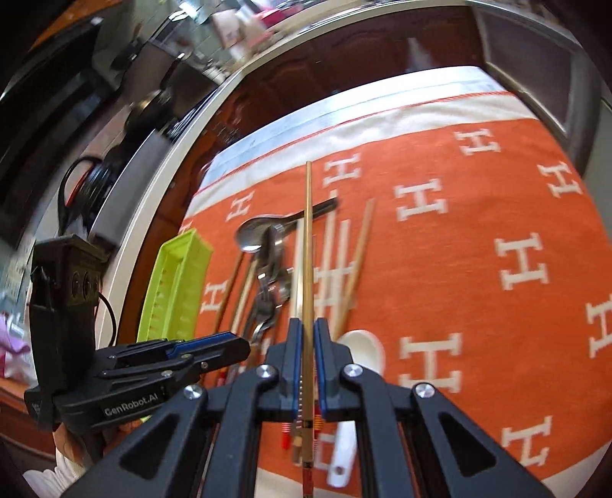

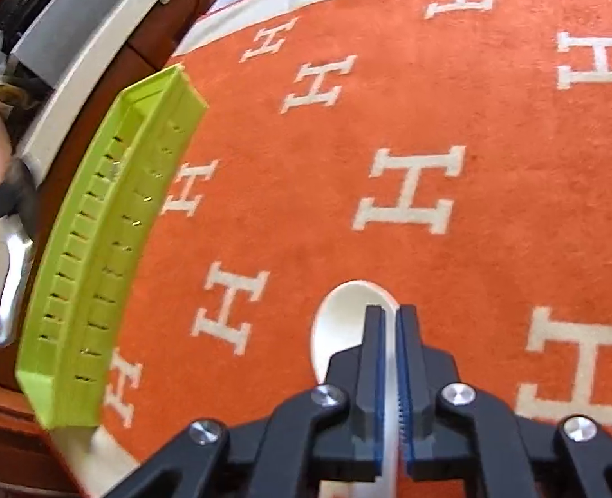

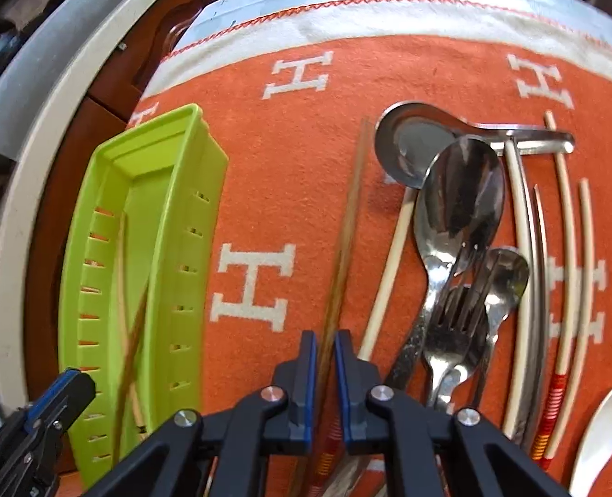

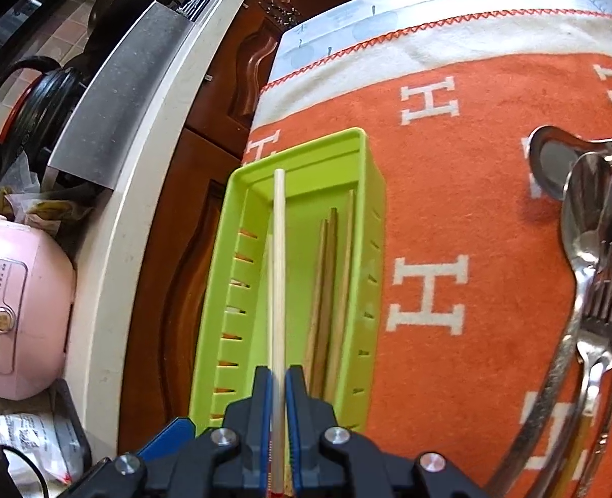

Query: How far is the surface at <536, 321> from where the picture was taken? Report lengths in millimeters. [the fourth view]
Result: 125 mm
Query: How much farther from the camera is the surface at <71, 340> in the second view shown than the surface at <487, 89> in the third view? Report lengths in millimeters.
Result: 110 mm
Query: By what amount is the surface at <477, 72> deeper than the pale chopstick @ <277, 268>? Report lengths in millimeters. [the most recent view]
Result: 52 mm
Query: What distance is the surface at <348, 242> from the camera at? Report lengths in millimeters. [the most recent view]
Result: 208 mm
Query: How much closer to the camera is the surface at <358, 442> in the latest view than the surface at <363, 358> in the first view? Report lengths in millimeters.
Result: 96 mm
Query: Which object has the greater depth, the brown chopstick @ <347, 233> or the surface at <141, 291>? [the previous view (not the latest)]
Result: The surface at <141, 291>
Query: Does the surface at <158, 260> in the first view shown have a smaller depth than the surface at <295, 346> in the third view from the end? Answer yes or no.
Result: No
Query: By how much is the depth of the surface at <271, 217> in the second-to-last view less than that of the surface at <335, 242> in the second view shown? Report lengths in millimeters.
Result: 35 mm
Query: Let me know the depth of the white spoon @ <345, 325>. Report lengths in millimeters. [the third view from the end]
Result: 147 mm
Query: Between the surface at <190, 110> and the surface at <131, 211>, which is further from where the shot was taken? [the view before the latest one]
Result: The surface at <131, 211>
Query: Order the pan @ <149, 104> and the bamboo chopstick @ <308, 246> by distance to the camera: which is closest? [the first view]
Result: The bamboo chopstick
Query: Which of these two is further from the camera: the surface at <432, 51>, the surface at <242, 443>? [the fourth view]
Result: The surface at <432, 51>
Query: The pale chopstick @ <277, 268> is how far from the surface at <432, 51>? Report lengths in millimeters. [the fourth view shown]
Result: 240 mm
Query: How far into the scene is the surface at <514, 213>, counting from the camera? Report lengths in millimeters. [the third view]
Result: 110 mm
